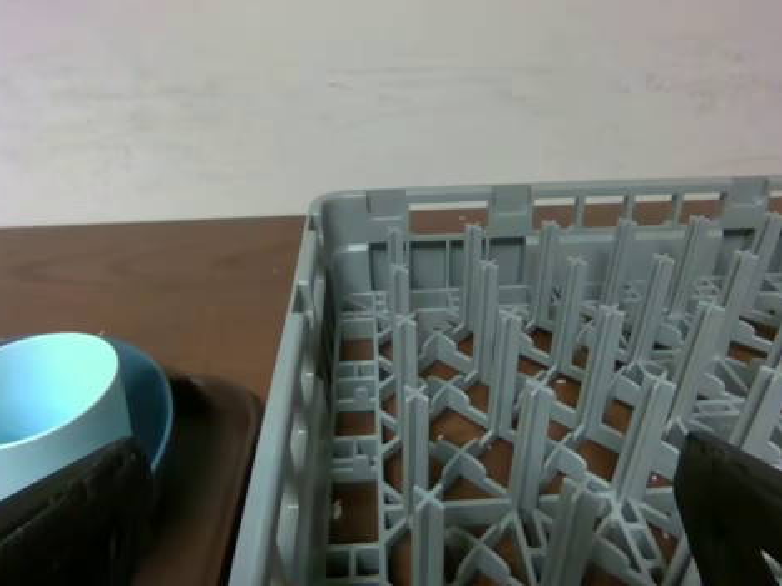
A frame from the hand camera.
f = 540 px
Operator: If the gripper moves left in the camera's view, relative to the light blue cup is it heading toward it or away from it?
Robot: Toward it.
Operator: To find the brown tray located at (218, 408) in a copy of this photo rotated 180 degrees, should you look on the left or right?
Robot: Right.
